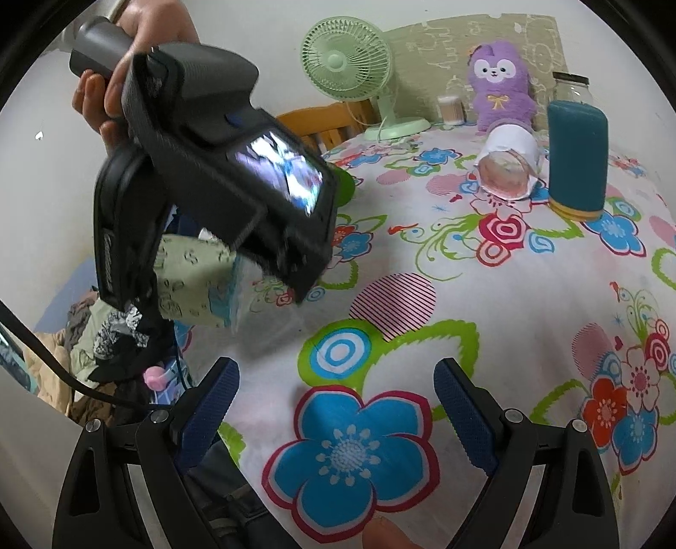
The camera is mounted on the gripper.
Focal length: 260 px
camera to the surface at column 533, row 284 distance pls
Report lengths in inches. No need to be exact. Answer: Approximately 6 inches.
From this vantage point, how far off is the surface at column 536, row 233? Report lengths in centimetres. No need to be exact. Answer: Approximately 17 centimetres.
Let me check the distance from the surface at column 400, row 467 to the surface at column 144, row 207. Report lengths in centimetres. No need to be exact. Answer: Approximately 17 centimetres.
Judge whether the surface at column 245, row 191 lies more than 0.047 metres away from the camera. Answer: Yes.
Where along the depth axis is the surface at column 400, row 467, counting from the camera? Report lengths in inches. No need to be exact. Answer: Approximately 4 inches.
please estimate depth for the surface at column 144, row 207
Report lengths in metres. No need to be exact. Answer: Approximately 0.09 metres.
